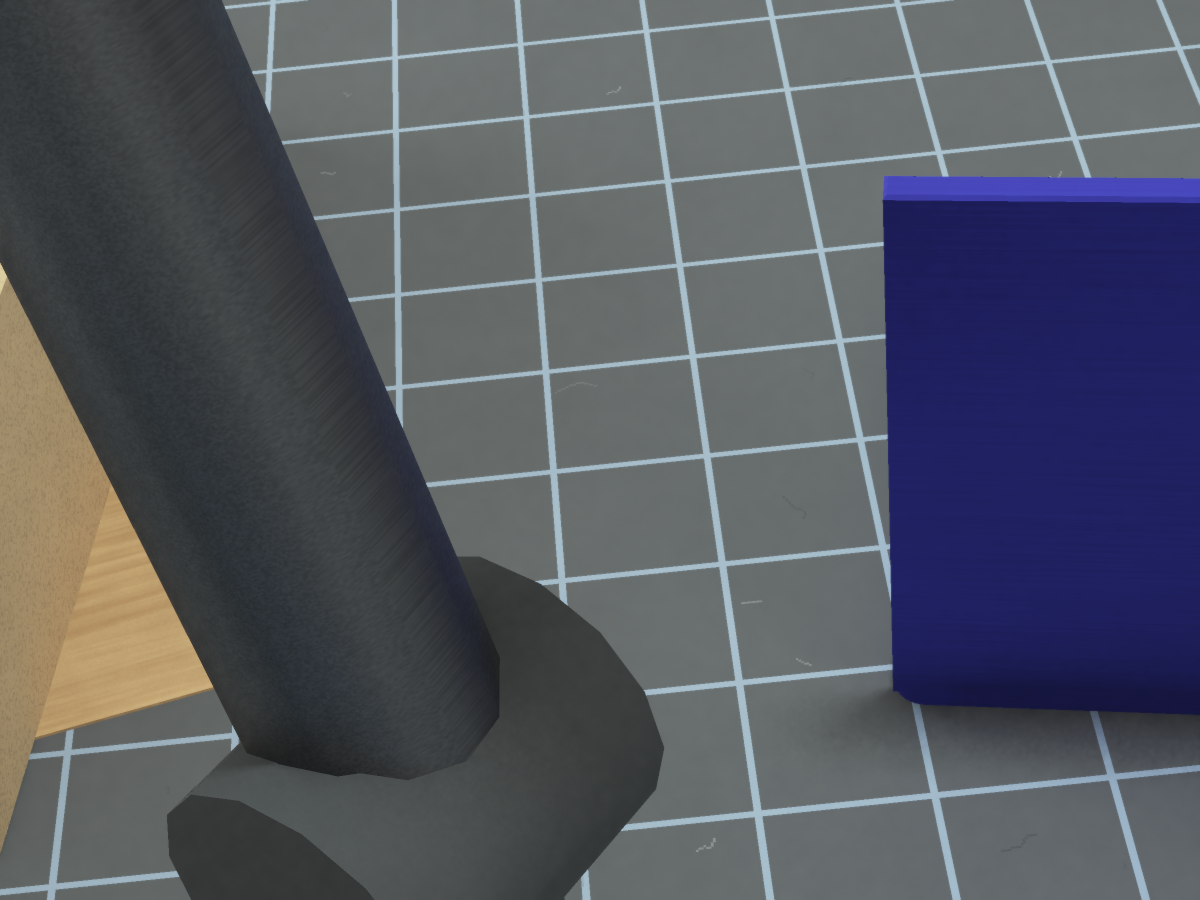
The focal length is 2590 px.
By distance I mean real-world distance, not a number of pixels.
**Question:** I'm wondering how far the spot at pixel (664, 31) is from the spot at pixel (565, 66).
**Answer:** approx. 4.6 centimeters

**Question:** Is the distance from the camera to the spot at pixel (875, 473) smaller than the distance from the camera to the spot at pixel (565, 66)?
**Answer:** yes

**Question:** Report the depth value at the spot at pixel (786, 232).
**Answer:** approx. 97.5 centimeters

**Question:** Depth-wise, which is further back, the spot at pixel (1068, 695) or the spot at pixel (664, 31)?
**Answer:** the spot at pixel (664, 31)

**Question:** depth of the spot at pixel (1011, 263)
**Answer:** approx. 63.4 centimeters

